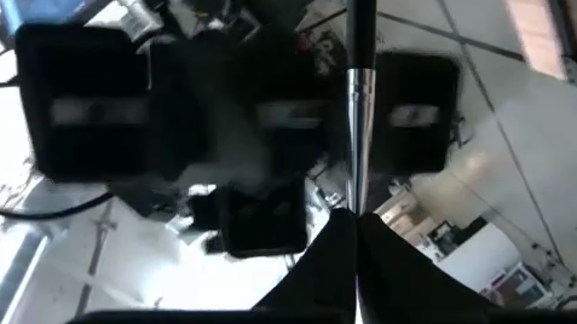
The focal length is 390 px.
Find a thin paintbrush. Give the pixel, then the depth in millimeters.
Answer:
[358,96], 103 millimeters

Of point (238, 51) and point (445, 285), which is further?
point (238, 51)

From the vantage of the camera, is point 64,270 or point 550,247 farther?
point 550,247

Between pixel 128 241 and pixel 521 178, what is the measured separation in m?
3.537

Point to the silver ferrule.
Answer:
[352,185]

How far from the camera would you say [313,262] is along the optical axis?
0.074 meters

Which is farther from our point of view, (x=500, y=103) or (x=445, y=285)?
(x=500, y=103)

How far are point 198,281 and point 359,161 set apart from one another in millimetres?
3671

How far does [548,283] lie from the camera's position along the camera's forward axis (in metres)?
4.077

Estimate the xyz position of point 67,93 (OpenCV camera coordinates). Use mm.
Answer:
(-86, -27, 159)

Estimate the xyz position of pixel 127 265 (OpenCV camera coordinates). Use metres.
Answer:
(-1.261, 0.815, 3.181)

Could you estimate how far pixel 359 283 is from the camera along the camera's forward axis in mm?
91

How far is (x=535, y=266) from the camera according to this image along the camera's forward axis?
4.223m

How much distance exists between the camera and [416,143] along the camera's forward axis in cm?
19.2

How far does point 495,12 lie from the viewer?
220.6 centimetres

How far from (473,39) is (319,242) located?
117.57 inches

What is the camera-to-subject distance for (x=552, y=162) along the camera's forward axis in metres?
2.919

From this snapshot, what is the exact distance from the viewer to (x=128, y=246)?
10.846 ft

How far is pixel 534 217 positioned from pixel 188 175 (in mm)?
4476
